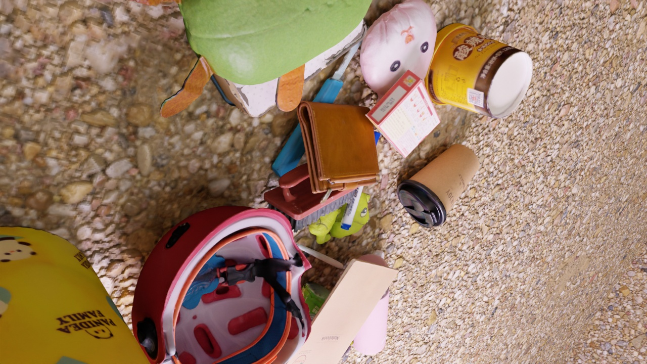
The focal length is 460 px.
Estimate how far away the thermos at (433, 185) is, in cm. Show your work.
Opposite edges: (406, 211), (478, 159)
Actual size across the view ≈ 14.5 cm
Size in pixels = sqrt((478 - 406)^2 + (211 - 159)^2) = 89 px
Distance = focal length * actual size / size in pixels = 460 * 14.5 / 89 = 74.9 cm
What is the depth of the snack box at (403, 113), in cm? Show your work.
Opposite edges: (376, 128), (423, 81)
Actual size across the view ≈ 9.1 cm
Size in pixels = sqrt((423 - 376)^2 + (128 - 81)^2) = 66 px
Distance = focal length * actual size / size in pixels = 460 * 9.1 / 66 = 63.4 cm
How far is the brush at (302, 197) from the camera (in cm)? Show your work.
Opposite edges: (291, 227), (354, 190)
Actual size across the view ≈ 9.4 cm
Size in pixels = sqrt((354 - 291)^2 + (227 - 190)^2) = 73 px
Distance = focal length * actual size / size in pixels = 460 * 9.4 / 73 = 59.2 cm
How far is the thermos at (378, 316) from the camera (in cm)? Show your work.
Opposite edges: (376, 251), (370, 354)
Actual size across the view ≈ 18.5 cm
Size in pixels = sqrt((376 - 370)^2 + (354 - 251)^2) = 103 px
Distance = focal length * actual size / size in pixels = 460 * 18.5 / 103 = 82.6 cm
